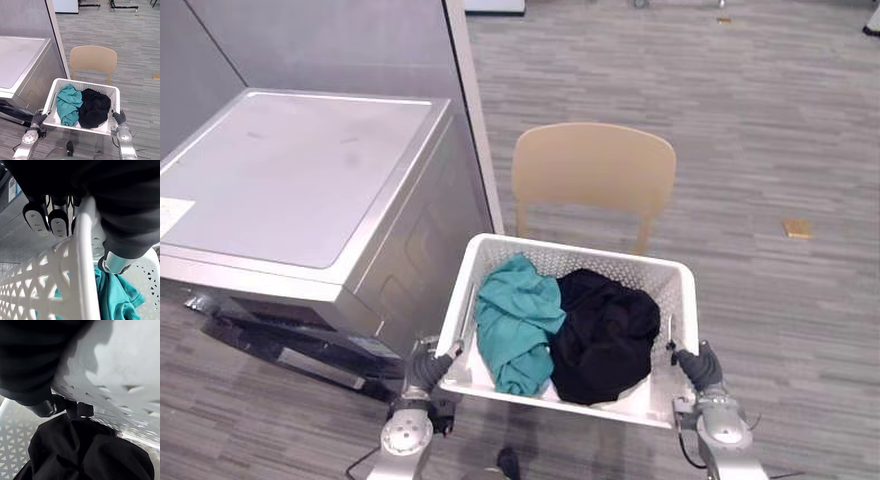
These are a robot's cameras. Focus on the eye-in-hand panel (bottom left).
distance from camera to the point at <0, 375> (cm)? about 5 centimeters
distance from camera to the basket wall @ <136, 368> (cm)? about 4 centimeters
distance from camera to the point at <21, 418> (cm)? about 20 centimeters
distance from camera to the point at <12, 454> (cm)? about 19 centimeters
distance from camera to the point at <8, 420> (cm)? about 19 centimeters
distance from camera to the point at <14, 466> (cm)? about 19 centimeters
